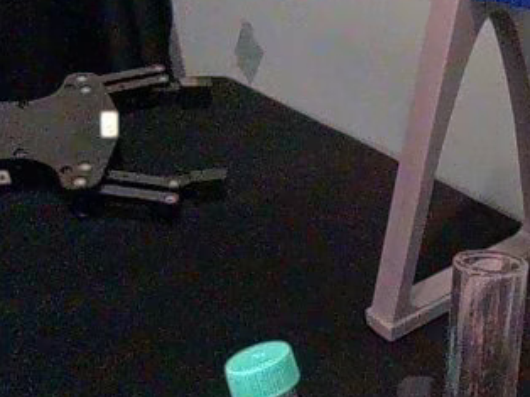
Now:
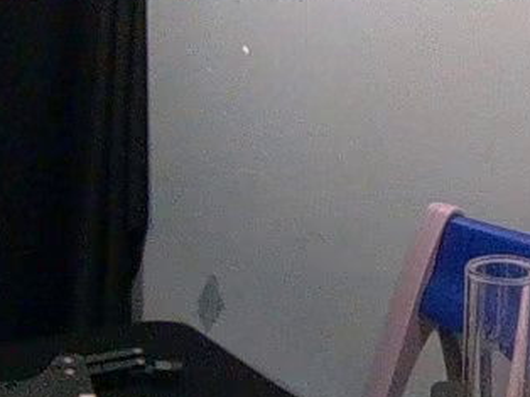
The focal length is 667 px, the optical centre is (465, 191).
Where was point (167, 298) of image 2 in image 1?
[205, 53]
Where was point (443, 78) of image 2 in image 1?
out of view
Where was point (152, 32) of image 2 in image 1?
out of view
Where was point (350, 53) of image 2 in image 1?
out of view
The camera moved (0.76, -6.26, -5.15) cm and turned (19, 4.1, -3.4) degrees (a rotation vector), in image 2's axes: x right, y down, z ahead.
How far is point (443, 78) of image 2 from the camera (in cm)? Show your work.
Same point in image 1: out of view, so can't triangulate
Estimated depth ≈ 57.2 cm
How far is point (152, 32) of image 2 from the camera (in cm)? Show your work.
Same point in image 1: out of view, so can't triangulate
Estimated depth ≈ 94.7 cm
